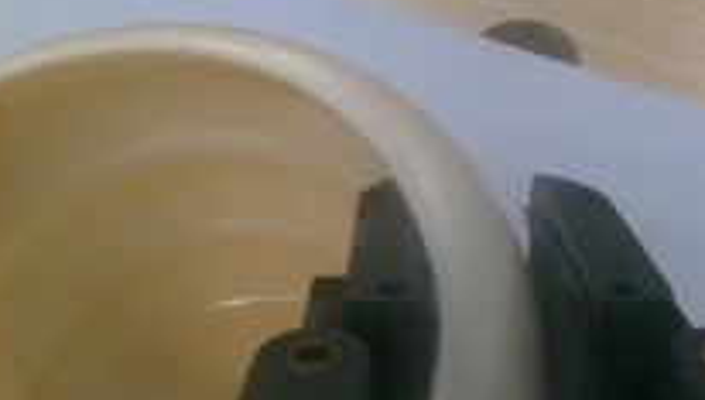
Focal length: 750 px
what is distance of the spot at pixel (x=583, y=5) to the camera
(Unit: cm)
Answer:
That's 35.9 cm.
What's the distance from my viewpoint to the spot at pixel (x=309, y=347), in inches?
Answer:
The spot at pixel (x=309, y=347) sits about 2.9 in away.
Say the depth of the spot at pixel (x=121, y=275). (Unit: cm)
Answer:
That's 17.0 cm.
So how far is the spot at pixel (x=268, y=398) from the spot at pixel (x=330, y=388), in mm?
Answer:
I'd say 5 mm.
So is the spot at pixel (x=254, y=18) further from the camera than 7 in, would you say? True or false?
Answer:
true
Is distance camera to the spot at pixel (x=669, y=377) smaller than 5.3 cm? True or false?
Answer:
false
